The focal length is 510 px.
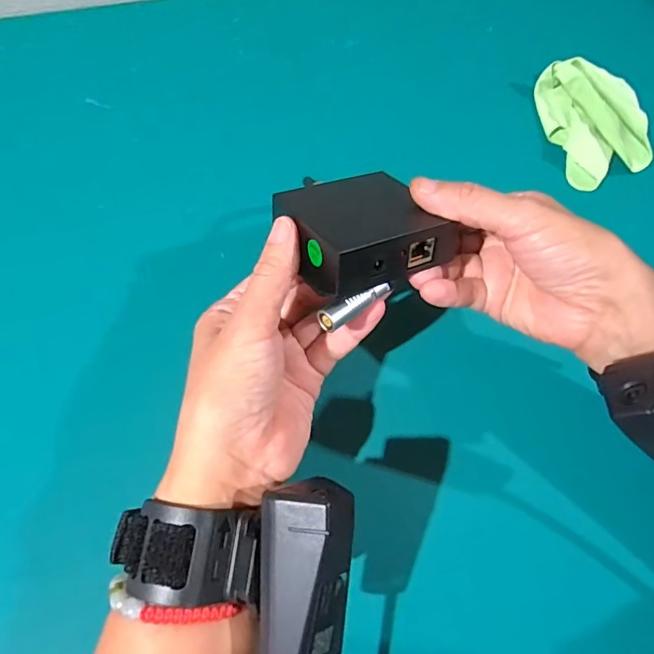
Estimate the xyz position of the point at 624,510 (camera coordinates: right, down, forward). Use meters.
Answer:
(0.157, 0.097, 0.263)

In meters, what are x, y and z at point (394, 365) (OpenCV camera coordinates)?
(0.042, 0.024, 0.312)

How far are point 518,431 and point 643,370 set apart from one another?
0.11m

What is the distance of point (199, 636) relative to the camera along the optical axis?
8.17 inches

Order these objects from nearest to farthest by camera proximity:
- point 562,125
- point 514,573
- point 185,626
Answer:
1. point 185,626
2. point 514,573
3. point 562,125

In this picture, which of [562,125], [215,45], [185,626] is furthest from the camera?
[215,45]

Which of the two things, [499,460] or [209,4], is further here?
[209,4]

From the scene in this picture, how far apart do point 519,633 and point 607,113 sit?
1.144 ft

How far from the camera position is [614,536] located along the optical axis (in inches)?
10.30

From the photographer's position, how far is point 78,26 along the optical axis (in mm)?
464

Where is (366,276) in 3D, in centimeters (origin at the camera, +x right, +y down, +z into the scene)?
(1.9, -2.4, 23.4)

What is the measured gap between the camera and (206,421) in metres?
0.21

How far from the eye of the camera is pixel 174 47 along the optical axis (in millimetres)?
443

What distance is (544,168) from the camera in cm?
36.4

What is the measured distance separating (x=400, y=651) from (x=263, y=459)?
0.400 ft

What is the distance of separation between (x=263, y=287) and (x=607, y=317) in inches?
6.18

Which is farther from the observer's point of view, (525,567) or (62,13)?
(62,13)

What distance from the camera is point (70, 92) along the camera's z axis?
0.42 m

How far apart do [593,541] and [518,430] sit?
0.07 meters

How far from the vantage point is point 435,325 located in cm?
32.0

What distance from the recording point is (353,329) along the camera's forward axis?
0.839 ft

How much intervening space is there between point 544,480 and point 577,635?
0.238 feet

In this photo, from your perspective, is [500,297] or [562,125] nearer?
[500,297]
